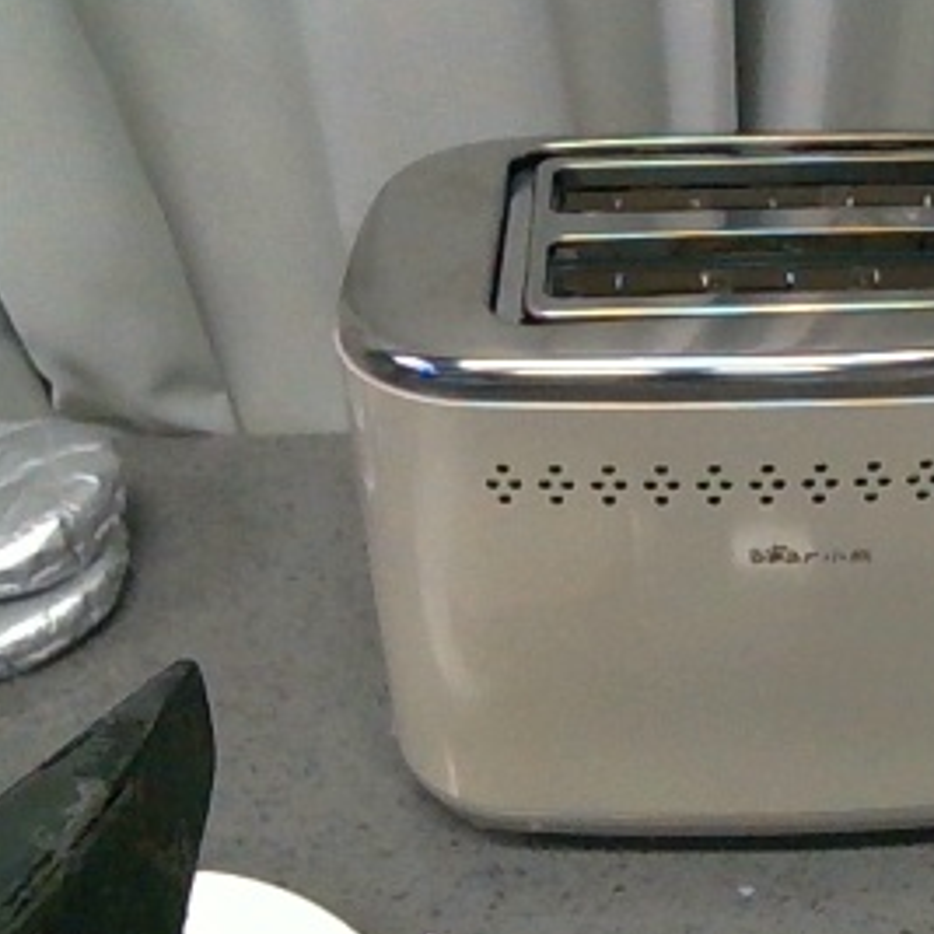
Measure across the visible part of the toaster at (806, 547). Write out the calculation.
True size ≈ 21.6 cm
Opposite edges: (799, 138), (811, 827)
Size in the image = √((811 - 799)² + (827 - 138)²) = 689 px
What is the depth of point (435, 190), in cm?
42.4
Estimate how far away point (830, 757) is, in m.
0.41
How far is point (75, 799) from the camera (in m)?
0.08
